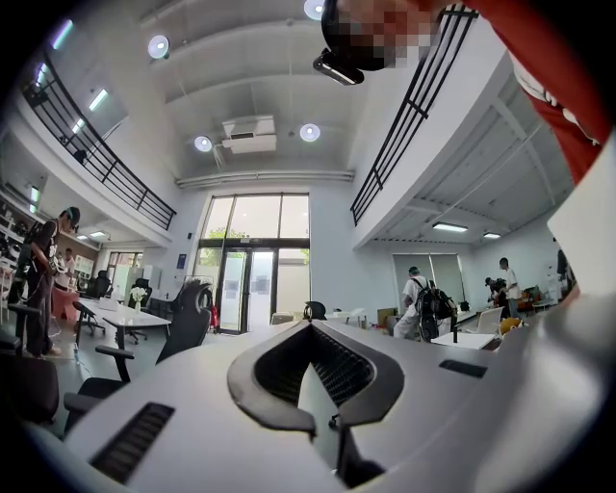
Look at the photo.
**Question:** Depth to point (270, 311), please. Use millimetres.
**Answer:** 3566 millimetres

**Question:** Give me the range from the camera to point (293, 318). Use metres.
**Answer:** 3.15 metres

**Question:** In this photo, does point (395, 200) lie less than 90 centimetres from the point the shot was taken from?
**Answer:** No

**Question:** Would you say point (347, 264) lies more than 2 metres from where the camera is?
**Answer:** Yes

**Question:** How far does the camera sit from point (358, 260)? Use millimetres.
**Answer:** 3934 millimetres

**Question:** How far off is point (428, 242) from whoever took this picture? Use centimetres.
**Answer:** 426 centimetres

